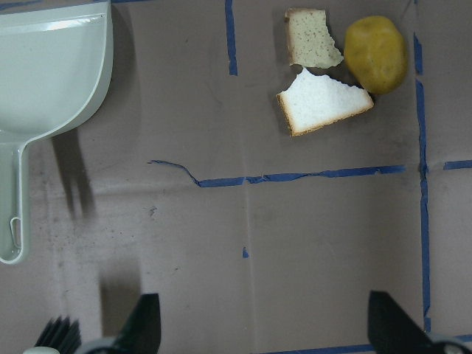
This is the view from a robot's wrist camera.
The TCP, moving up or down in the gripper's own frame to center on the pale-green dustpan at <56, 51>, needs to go 18.4 cm up.
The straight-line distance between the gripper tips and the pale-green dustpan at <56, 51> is 41.5 cm.
